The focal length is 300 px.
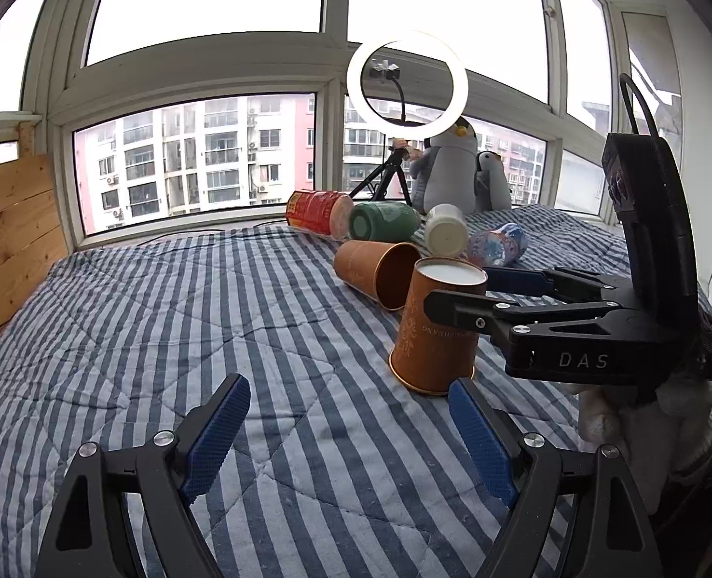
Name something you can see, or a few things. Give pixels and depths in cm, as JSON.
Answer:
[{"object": "striped quilt", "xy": [165, 314], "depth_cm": 28.5}]

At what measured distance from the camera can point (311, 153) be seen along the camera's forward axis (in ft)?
2.262

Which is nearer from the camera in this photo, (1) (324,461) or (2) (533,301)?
(1) (324,461)

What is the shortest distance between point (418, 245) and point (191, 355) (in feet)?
1.326

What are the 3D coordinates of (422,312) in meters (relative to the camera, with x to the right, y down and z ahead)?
(0.044, 0.015, 0.192)

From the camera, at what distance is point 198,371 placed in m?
0.214

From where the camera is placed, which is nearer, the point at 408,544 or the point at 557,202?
the point at 408,544

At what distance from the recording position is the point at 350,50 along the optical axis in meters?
0.533

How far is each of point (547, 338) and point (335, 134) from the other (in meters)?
0.678

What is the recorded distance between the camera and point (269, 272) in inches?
15.27

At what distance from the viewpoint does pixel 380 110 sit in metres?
0.611

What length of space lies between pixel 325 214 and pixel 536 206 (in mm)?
692

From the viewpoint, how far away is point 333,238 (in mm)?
499

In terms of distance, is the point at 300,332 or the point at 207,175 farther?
the point at 207,175

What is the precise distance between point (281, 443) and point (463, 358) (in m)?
0.136

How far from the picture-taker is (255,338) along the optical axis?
263 millimetres

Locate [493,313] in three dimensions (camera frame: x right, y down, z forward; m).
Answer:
(0.066, 0.012, 0.132)

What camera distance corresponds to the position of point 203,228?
616 millimetres
